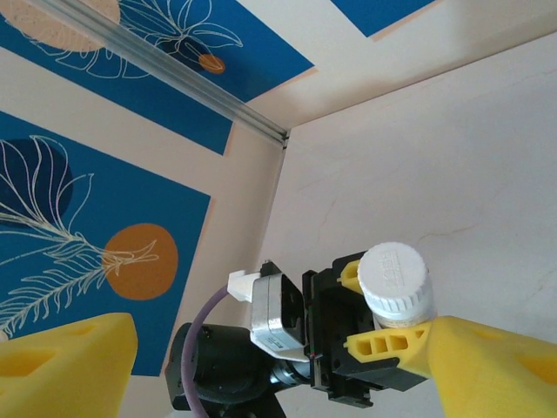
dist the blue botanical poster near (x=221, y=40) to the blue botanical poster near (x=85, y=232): 0.455 m
